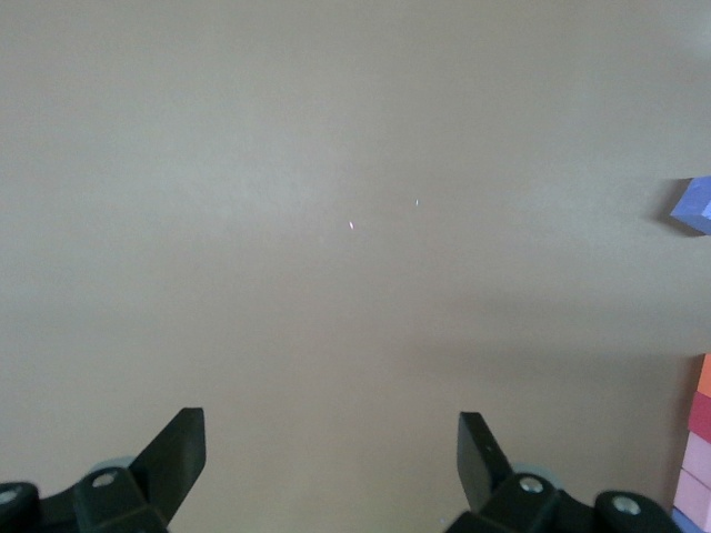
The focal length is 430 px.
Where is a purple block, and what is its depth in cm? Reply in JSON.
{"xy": [692, 210], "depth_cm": 58.9}
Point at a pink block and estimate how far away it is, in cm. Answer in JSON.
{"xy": [692, 500], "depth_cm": 62.9}
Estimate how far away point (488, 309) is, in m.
0.634
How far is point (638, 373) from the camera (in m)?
0.632
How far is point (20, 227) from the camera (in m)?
0.651
